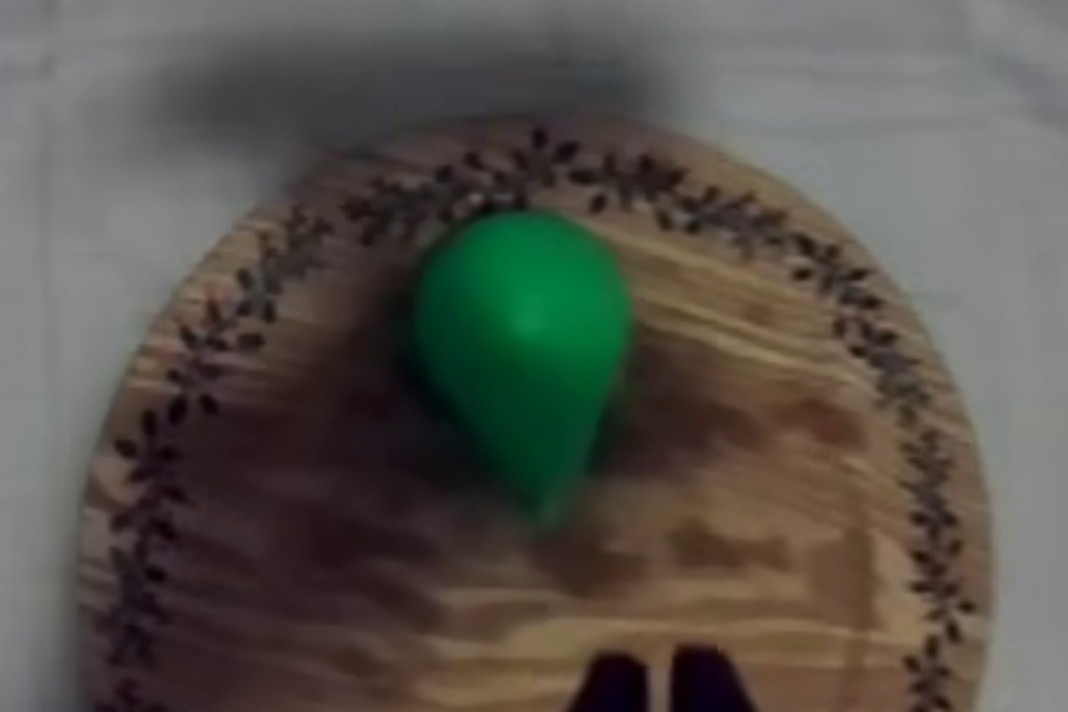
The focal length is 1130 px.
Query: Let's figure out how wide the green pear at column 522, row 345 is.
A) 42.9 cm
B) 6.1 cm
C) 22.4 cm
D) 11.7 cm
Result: B
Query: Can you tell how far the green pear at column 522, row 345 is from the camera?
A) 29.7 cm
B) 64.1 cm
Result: A
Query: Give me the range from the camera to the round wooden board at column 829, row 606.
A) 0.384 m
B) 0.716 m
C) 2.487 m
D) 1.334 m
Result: A
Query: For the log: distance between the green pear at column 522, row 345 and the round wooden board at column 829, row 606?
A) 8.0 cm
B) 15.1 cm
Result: B
